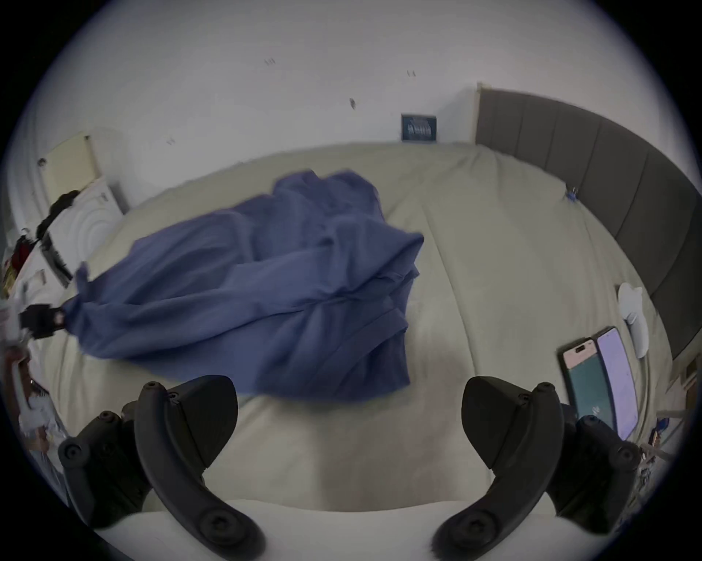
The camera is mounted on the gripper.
pixel (382, 165) distance from lens (centimeters)	50
estimated depth of pixel (469, 371) (centimeters)	15
pixel (403, 400) depth (from camera) (centimeters)	14
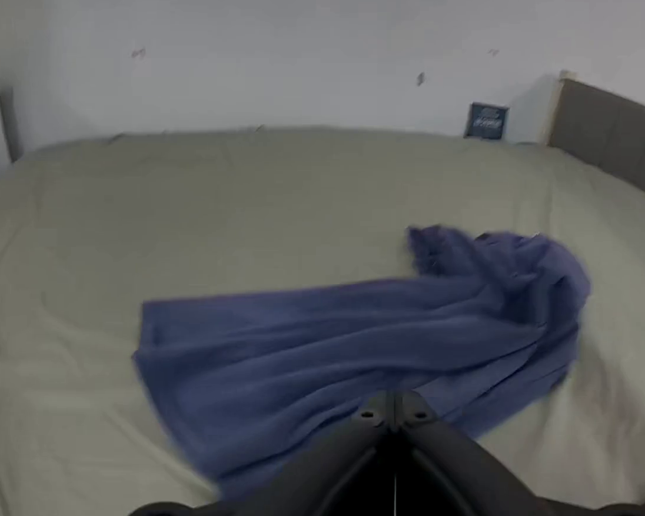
pixel (448, 45) distance from lens (centimeters)	97
estimated depth of pixel (155, 373) (centimeters)	29
pixel (143, 459) depth (from camera) (centimeters)	23
